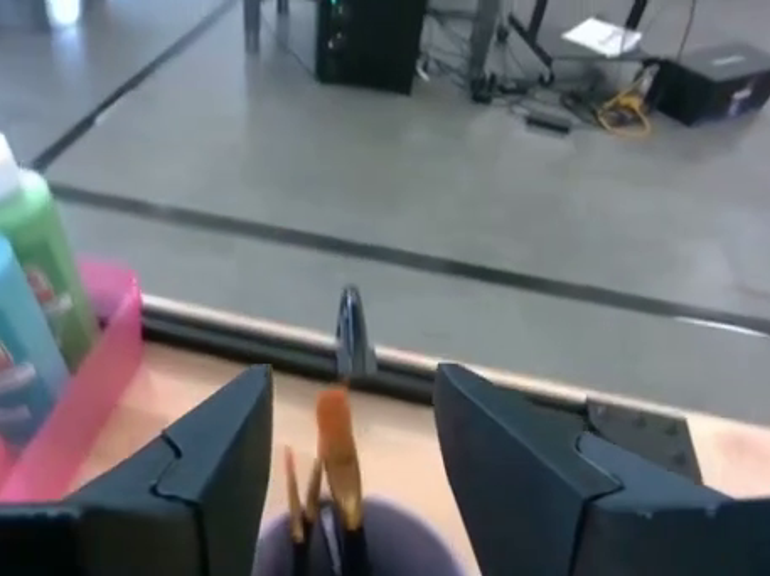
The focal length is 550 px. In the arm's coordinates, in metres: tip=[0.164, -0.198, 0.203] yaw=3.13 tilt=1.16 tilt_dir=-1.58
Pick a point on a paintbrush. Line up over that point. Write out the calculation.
Paintbrush: at (337, 448)
Spot straight below the gripper: (348, 564)
Offset right in the picture ≈ -0.004 m
Offset up in the picture ≈ 0.022 m
Picture right, in the arm's axes = (cos(yaw), sin(yaw)) = (cos(3.13), sin(3.13)) = (-1.000, 0.012)
Picture up, in the arm's axes = (-sin(yaw), cos(yaw)) = (-0.012, -1.000)
Move = offset right × picture right + offset up × picture up = -0.004 × (-1.000, 0.012) + 0.022 × (-0.012, -1.000) = (0.004, -0.022) m
Target = tip + move = (0.164, -0.198) + (0.004, -0.022) = (0.168, -0.220) m
Distance to move = √(0.004² + (-0.022)²) = 0.022 m
Lined up to begin with (within 0.02 m)? 0.022 ≥ 0.02, so no
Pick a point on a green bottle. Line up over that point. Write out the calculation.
Green bottle: at (10, 209)
Spot straight below the gripper: (348, 564)
Offset right in the picture ≈ -0.162 m
Offset up in the picture ≈ 0.158 m
Picture right, in the arm's axes = (cos(yaw), sin(yaw)) = (cos(3.13), sin(3.13)) = (-1.000, 0.012)
Picture up, in the arm's axes = (-sin(yaw), cos(yaw)) = (-0.012, -1.000)
Move = offset right × picture right + offset up × picture up = -0.162 × (-1.000, 0.012) + 0.158 × (-0.012, -1.000) = (0.160, -0.160) m
Target = tip + move = (0.164, -0.198) + (0.160, -0.160) = (0.324, -0.358) m
Distance to move = √(0.160² + (-0.160)²) = 0.226 m
Lined up to begin with (within 0.02 m)? 0.226 ≥ 0.02, so no
